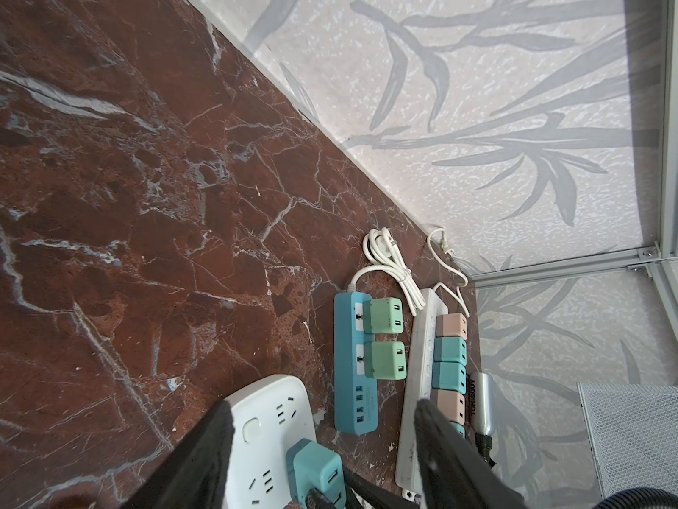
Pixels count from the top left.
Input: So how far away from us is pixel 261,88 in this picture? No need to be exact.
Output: Pixel 261,88 sits about 0.37 m away.
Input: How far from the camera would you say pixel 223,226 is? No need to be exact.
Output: Somewhere near 0.29 m.
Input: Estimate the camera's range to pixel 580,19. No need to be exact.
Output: About 0.34 m from the camera.
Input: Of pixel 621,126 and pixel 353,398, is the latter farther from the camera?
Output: no
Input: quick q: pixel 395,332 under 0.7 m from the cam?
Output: yes
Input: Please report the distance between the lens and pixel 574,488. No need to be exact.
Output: 0.62 m from the camera.
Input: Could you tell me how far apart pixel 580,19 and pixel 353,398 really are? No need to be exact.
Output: Best guess: 0.48 m.
